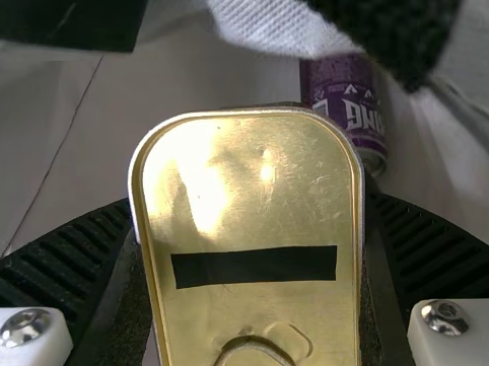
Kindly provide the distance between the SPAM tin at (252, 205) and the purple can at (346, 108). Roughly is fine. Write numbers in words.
One hundred seventy-two millimetres
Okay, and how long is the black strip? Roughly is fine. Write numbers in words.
Forty millimetres
